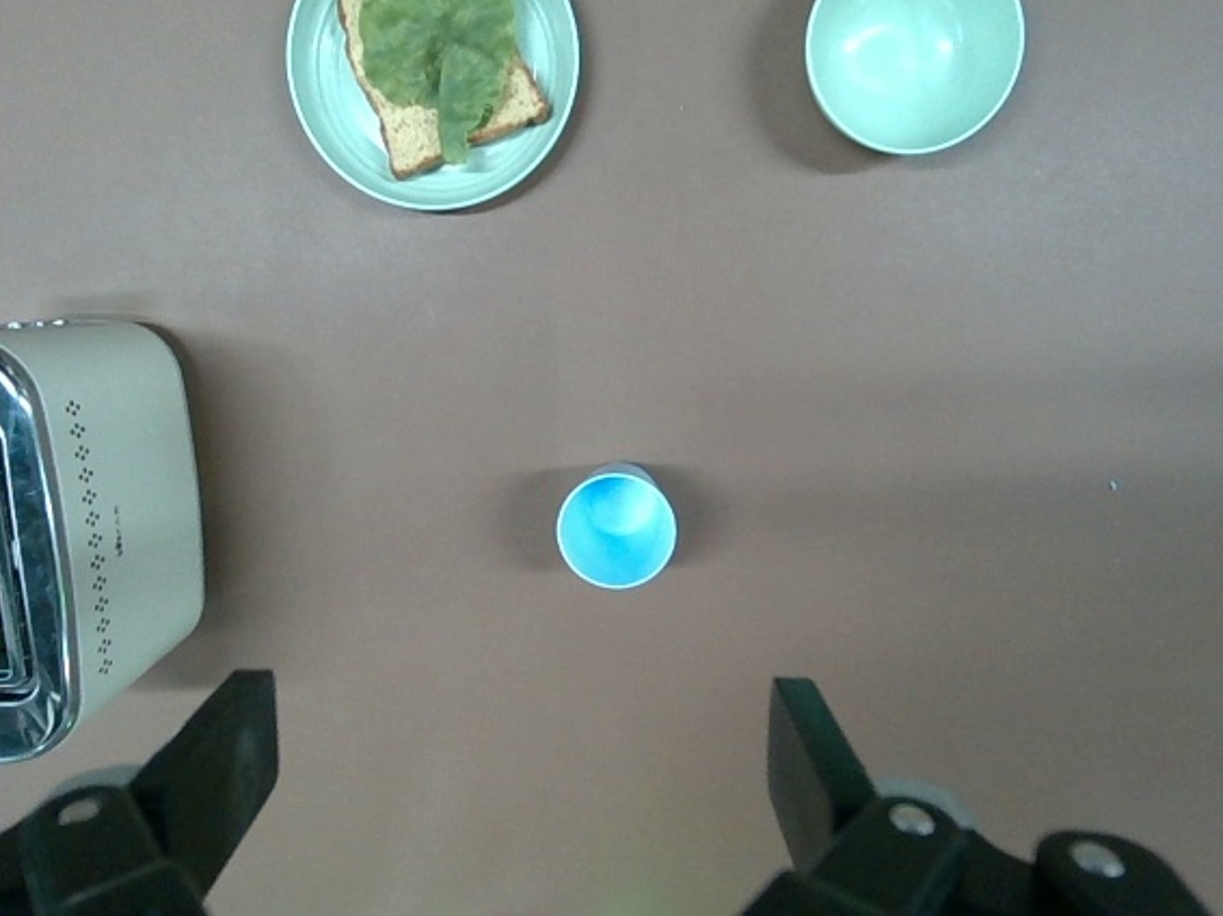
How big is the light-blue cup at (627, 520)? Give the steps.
True span ≈ 8.4 cm
Endpoints: (573, 567), (660, 492)
Span in pixels = √((660 − 573)² + (567 − 492)²) = 115 px
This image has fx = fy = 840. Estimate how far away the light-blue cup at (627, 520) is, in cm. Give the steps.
Distance from the camera = focal length × true span / span in pixels = 840 × 8.4 / 115 = 61.4 cm
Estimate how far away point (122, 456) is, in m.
0.523
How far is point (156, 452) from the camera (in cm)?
56.3
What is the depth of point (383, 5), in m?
0.550
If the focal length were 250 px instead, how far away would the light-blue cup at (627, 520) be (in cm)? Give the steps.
Distance from the camera = focal length × true span / span in pixels = 250 × 8.4 / 115 = 18.3 cm
